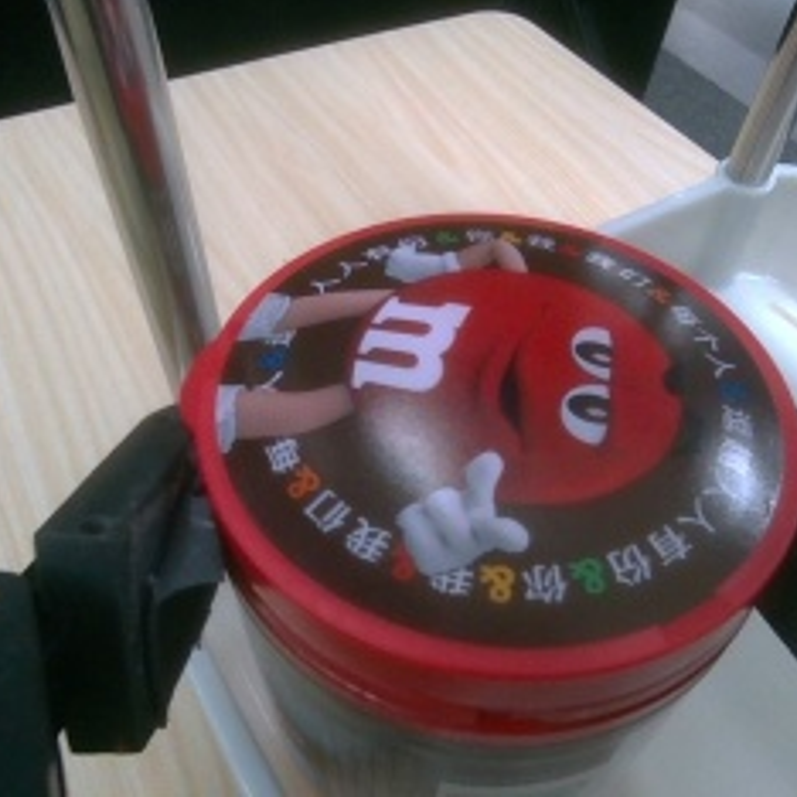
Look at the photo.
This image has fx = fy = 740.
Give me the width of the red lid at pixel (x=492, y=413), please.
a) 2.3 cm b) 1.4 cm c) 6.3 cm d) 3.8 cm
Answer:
c
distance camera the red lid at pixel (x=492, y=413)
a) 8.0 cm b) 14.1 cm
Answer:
a
